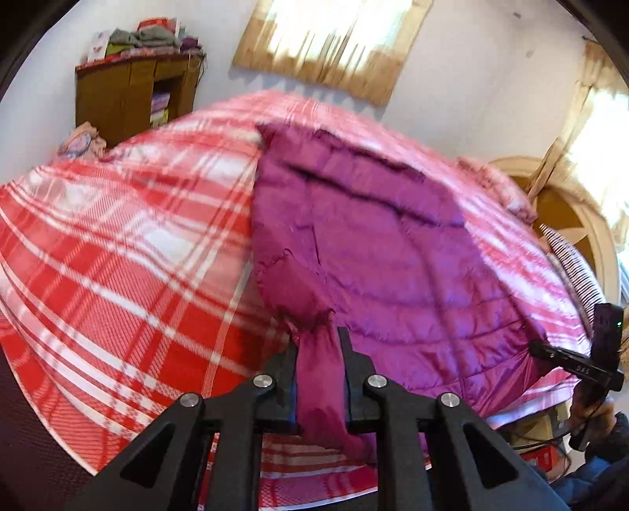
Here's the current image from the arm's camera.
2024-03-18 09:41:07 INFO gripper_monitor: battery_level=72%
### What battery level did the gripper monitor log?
The logged battery level was 72%.

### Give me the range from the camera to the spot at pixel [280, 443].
13.1cm

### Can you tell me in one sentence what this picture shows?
A bedroom seen from a gripper-mounted camera, with a purple quilted item spread on a bed with a red and white plaid cover, black gripper jaws in front, and a wooden desk and curtained windows behind.

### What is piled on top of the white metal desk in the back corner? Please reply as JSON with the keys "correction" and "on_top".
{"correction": "The desk is brown and looks wooden, not white metal.", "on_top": "folded cloth or clothes and some other small items"}

